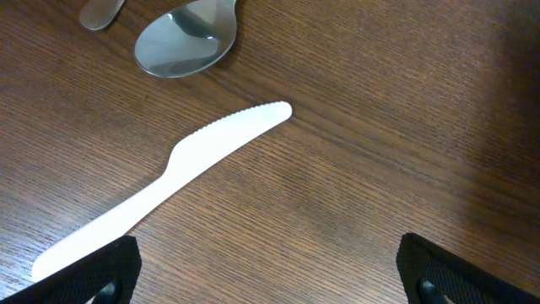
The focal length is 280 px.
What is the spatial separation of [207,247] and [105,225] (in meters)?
0.061

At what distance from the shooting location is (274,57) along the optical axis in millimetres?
164

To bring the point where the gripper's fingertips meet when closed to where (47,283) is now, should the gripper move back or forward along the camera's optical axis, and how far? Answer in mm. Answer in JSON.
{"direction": "back", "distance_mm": 34}

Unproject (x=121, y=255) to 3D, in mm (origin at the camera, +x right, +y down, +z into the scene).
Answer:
(-47, 32, 85)

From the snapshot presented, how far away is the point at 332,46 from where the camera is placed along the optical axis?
0.539 ft

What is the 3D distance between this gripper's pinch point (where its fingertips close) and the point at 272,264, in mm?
70

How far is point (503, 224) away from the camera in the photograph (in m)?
0.158

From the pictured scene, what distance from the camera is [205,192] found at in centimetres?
16.0

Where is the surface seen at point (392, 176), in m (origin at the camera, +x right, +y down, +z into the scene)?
(0.071, 0.014, 0.160)

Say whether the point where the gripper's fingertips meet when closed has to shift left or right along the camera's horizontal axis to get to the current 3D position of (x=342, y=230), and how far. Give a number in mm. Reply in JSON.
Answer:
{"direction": "right", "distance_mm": 42}

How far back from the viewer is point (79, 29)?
6.55 inches

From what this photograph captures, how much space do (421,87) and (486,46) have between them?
0.155 ft

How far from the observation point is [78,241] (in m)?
0.159

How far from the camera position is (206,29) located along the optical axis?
0.162 metres

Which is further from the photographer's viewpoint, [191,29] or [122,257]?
[191,29]

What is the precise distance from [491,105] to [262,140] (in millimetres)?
138

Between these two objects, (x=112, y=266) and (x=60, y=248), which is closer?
(x=112, y=266)

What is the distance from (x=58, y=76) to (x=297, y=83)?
145mm

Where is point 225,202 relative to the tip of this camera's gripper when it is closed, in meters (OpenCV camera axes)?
(-0.025, -0.005, 0.064)

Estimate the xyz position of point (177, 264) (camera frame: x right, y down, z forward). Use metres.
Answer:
(-0.054, 0.065, 0.158)

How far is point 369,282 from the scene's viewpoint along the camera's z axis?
6.18 inches

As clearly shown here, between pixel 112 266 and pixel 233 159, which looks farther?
pixel 233 159

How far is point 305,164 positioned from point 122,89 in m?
0.118

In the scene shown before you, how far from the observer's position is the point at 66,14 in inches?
6.58

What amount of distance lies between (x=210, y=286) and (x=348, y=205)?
92mm
